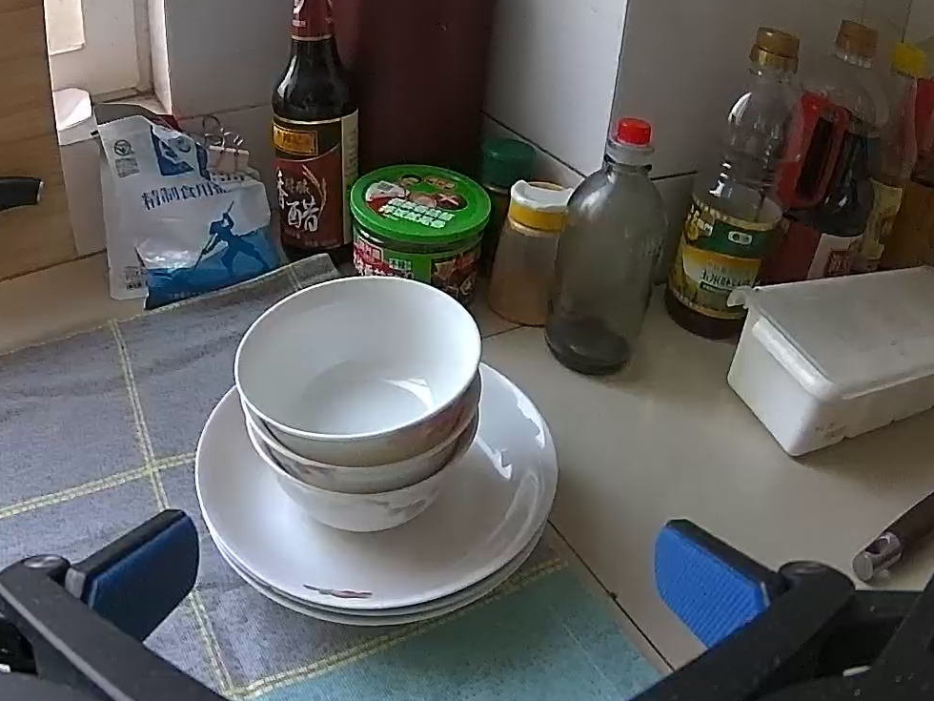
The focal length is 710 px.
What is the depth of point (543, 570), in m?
0.35
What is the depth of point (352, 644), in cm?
31.7
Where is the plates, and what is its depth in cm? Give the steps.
Location: (502, 515)
Edge pixels: (203, 517), (556, 485)
Size in the image = √((556 - 203)² + (517 - 485)²) = 354 px
Actual size ≈ 17.4 cm
Distance = focal length · actual size / size in the image = 710 · 17.4 / 354 = 34.9 cm
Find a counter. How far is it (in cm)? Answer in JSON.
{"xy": [693, 467], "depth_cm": 42.4}
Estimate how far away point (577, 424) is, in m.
0.45
